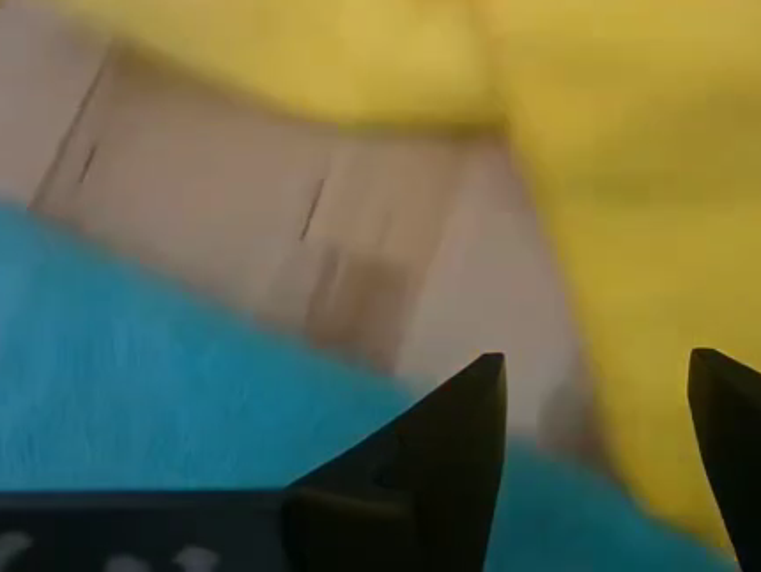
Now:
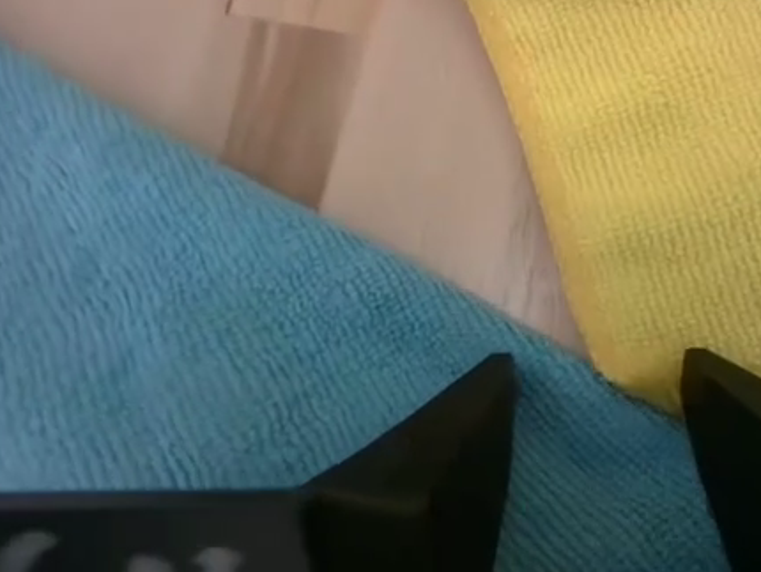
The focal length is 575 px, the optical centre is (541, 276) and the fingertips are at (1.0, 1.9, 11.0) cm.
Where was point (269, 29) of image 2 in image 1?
[340, 257]
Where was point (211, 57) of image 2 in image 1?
[285, 277]
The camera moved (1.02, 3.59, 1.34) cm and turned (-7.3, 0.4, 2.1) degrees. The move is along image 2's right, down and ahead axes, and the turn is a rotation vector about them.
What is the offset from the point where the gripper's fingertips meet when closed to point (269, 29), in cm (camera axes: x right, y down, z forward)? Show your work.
Same point in image 1: (340, 257)
Lens distortion: small
Corrected for the turn = (340, 257) rotated by (7.3, -0.4, -2.1) degrees = (331, 190)
Shift in y = 190 - 29 = 161 px
Pixels from centre = 190 - 276 = -86 px
Depth = (focal length * move down - pixels from centre * move ahead) / shift = (575 * 3.59 - (-86) * 1.34) / 161 = (2064.25 - (-115.24)) / 161 = 2179.49 / 161 = 13.5 cm
Right of the camera = (x - centre x) * depth / focal length = (269 - 541) * 13.5 / 575 = -6.4 cm
Down from the camera = (y - centre y) * depth / focal length = (29 - 276) * 13.5 / 575 = -5.8 cm
From the fingertips = (right, down, depth) - fingertips = (-6.4, -5.8, 13.5) - (1.0, 1.9, 11.0) = (-7.4, -7.7, 2.5) cm
If I closed now, would that point be between the fingertips? no
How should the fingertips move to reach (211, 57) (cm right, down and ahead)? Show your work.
Same point in image 1: (285, 277)
Lens distortion: small
Corrected for the turn = (285, 277) rotated by (7.3, -0.4, -2.1) degrees = (277, 213)
Shift in y = 213 - 57 = 156 px
Pixels from centre = 213 - 276 = -63 px
Depth = (focal length * move down - pixels from centre * move ahead) / shift = (575 * 3.59 - (-63) * 1.34) / 156 = (2064.25 - (-84.42)) / 156 = 2148.67 / 156 = 13.8 cm
Right of the camera ≈ -8.1 cm
Down from the camera ≈ -5.3 cm
From the fingertips = (right, down, depth) - fingertips = (-8.1, -5.3, 13.8) - (1.0, 1.9, 11.0) = (-9.1, -7.2, 2.8) cm
If I closed now, would that point be between the fingertips? no
